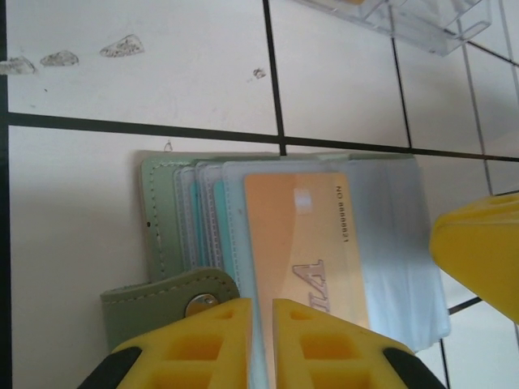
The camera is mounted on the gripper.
Input: how far in front of the tool tip is the card holder at 166,220, along the approach
Roughly is fine. Tell me briefly.
Output: The card holder at 166,220: 1 in.
Input: Is the card holder at 166,220 on the gripper's right or left side? Tell me briefly.
Output: The card holder at 166,220? left.
Input: Would the tool's pointing direction hit within 1.4 in of the orange credit card at 304,244?
Output: yes
